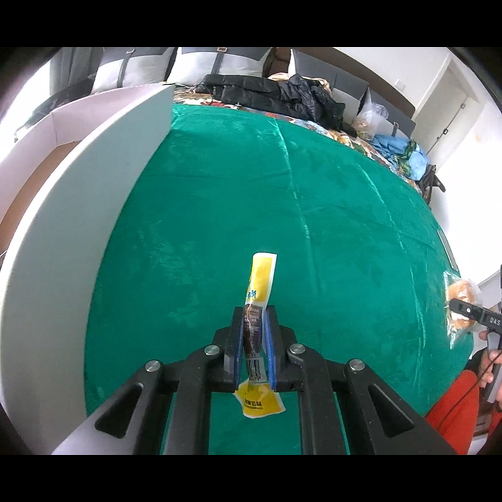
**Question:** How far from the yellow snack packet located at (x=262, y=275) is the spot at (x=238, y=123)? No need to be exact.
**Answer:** 38 centimeters

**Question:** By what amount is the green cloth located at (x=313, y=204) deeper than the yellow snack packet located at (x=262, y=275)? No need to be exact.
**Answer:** 14 centimeters

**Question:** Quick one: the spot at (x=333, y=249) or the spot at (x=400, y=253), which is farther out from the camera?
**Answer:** The spot at (x=400, y=253)

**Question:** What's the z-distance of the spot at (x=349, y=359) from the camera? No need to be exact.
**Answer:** 16 centimeters

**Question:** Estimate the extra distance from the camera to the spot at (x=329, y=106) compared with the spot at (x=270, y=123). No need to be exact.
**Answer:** 24 centimeters

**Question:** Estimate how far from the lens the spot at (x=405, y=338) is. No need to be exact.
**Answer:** 19 centimeters

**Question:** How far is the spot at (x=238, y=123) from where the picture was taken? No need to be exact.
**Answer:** 34 centimeters

